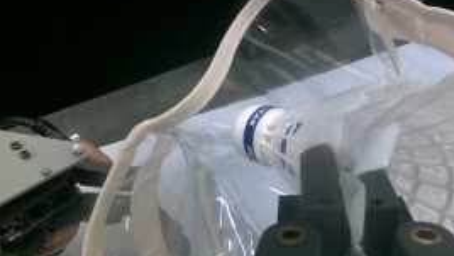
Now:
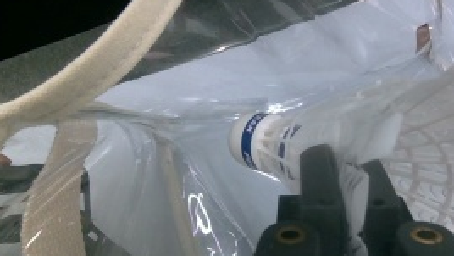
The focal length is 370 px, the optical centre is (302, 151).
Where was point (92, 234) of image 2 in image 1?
[159, 212]
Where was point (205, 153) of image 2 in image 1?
[229, 173]
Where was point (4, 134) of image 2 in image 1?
[148, 131]
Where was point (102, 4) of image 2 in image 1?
[136, 64]
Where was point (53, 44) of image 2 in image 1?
[91, 99]
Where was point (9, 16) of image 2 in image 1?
[59, 75]
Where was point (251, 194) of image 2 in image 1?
[262, 201]
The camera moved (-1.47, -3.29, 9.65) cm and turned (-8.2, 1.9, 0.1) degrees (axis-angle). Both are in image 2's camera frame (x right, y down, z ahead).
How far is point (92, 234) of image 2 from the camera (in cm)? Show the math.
Match in image 1: (159, 212)
Lens distortion: small
Without the rotation = (159, 212) rotated by (8.2, -1.9, -0.1) degrees = (147, 159)
Shift in y = 159 − 234 = -75 px
Pixels from centre = 159 − 151 = 8 px
Depth = (focal length × move down − pixels from centre × move ahead) / shift = (370 × (-3.29) − 8 × 9.65) / (-75) = (-1217.3 − 77.2) / (-75) = -1294.5 / (-75) = 17.3 cm
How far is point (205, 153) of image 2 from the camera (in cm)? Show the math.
Match in image 1: (229, 173)
Lens distortion: small
Without the rotation = (229, 173) rotated by (8.2, -1.9, -0.1) degrees = (216, 120)
Shift in y = 120 − 153 = -33 px
Pixels from centre = 120 − 151 = -31 px
Depth = (focal length × move down − pixels from centre × move ahead) / shift = (370 × (-3.29) − (-31) × 9.65) / (-33) = (-1217.3 − (-299.15)) / (-33) = -918.15 / (-33) = 27.8 cm
